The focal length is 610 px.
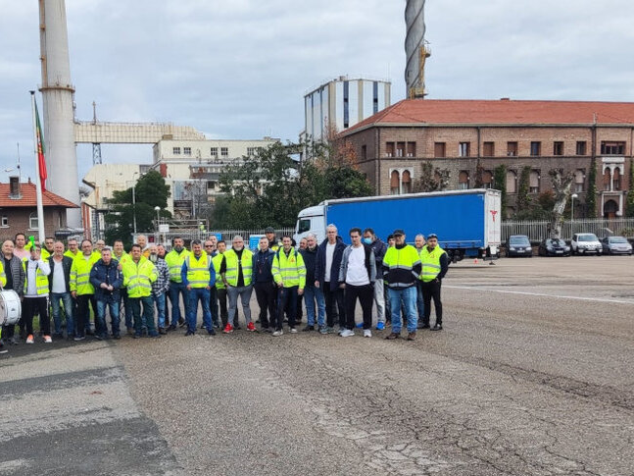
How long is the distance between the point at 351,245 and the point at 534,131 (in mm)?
56775

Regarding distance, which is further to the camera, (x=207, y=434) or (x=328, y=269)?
(x=328, y=269)

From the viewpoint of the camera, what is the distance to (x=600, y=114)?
66.1 metres

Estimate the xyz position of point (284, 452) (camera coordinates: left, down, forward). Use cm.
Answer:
(28, 181, 510)

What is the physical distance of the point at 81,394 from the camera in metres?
6.99

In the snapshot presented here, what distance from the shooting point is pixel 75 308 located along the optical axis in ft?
36.1

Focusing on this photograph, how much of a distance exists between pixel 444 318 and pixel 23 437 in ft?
28.1

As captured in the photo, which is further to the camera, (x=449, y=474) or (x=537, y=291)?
(x=537, y=291)

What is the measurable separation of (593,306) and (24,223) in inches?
1704

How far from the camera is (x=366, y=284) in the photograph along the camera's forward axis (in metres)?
10.6

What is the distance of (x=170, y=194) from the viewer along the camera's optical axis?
77.6m

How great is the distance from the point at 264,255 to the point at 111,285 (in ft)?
9.31

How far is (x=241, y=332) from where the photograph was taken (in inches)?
446

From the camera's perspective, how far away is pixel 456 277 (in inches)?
895

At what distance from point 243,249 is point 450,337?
13.2 ft

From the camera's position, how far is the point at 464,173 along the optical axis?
61699 mm

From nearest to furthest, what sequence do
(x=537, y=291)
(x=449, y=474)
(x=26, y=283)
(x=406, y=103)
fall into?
1. (x=449, y=474)
2. (x=26, y=283)
3. (x=537, y=291)
4. (x=406, y=103)

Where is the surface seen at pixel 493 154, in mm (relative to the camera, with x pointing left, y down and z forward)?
(-17242, -8216, 61786)

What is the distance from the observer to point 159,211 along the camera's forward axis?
59.6 m

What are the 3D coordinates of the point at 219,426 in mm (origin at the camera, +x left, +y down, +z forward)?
(945, 1812, 5772)

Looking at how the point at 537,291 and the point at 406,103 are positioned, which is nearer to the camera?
the point at 537,291

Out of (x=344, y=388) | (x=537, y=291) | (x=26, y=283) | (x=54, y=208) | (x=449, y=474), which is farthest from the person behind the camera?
(x=54, y=208)

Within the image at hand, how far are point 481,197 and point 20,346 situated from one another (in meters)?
21.2
